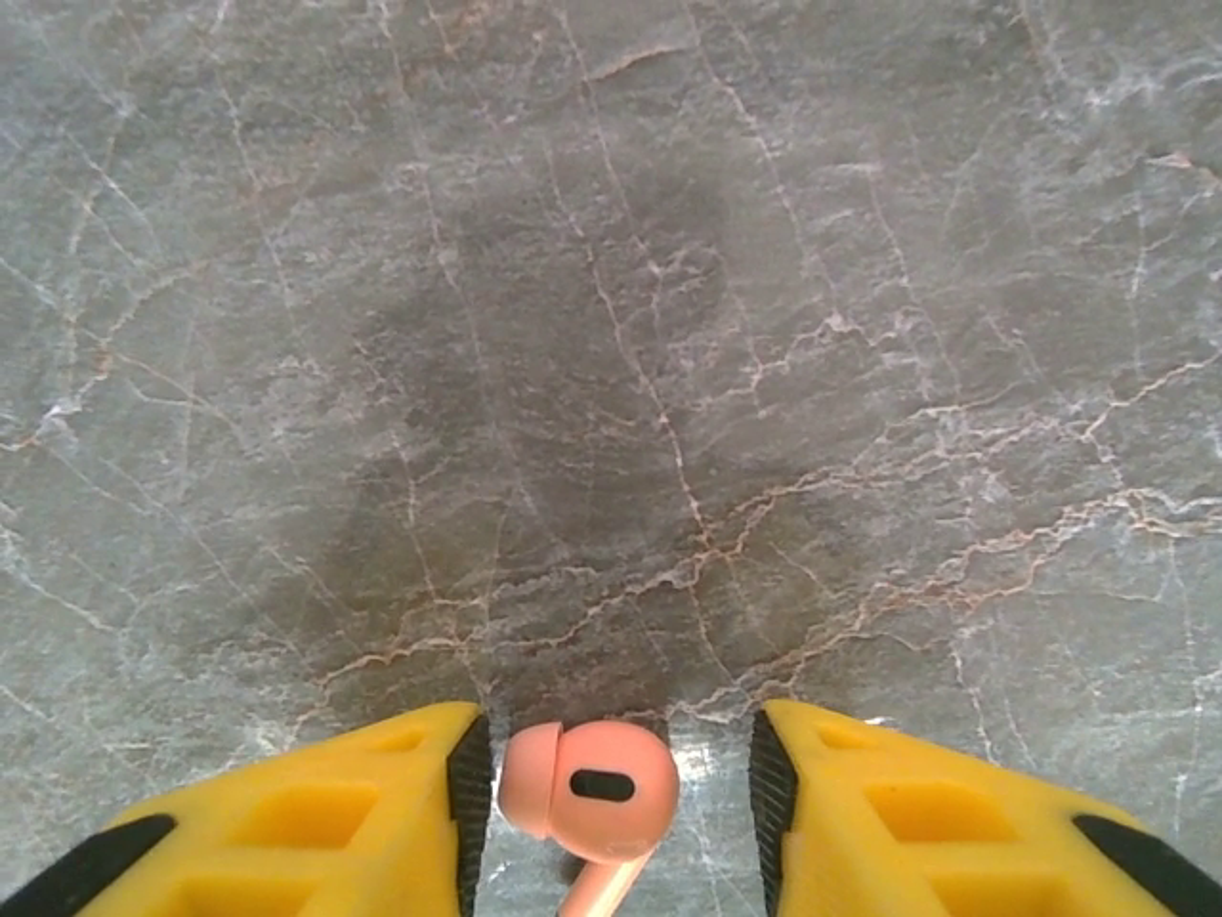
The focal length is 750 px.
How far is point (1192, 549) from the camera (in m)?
0.09
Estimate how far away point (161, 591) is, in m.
0.09
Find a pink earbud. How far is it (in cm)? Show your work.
Position in the image: (596, 784)
Opposite edges: (506, 818), (671, 818)
Apparent size = 671 - 506 = 165 px
Physical size ≈ 2.0 cm
Distance = focal length * physical size / apparent size = 750 * 2.0 / 165 = 9.1 cm
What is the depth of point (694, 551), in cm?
9.0
